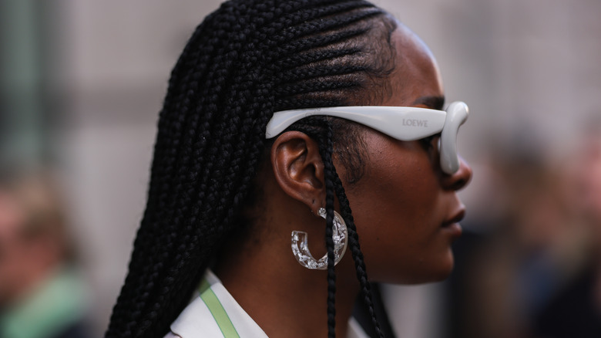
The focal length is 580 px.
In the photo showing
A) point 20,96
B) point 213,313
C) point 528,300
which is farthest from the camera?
point 20,96

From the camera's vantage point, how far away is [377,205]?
69.8 inches

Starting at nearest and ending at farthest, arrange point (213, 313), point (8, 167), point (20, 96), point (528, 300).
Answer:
point (213, 313), point (528, 300), point (8, 167), point (20, 96)

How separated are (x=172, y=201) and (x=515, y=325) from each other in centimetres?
326

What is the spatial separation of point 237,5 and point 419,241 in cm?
97

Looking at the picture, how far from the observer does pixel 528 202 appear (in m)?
4.61

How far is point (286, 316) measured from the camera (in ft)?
6.02

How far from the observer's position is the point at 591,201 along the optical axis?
405 centimetres

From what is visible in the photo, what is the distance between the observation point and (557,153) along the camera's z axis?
665 cm

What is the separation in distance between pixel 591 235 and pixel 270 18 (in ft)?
10.1

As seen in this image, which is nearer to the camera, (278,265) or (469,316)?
(278,265)

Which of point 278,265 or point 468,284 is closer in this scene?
point 278,265

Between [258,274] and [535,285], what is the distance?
307 centimetres

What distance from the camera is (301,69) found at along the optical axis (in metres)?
1.78

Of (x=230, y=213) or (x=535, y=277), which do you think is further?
(x=535, y=277)

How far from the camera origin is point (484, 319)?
4363 millimetres

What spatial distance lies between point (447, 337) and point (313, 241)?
10.4ft

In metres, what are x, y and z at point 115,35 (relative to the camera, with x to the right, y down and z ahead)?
(-1.92, -1.39, 5.99)

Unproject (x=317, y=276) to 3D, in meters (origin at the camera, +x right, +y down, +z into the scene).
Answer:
(0.06, 0.34, 1.84)

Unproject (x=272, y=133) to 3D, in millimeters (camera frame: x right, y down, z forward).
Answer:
(-86, -109, 1755)

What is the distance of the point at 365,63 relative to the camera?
1.82m

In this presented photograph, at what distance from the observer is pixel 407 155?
1.79m

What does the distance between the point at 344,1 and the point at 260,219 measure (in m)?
0.78
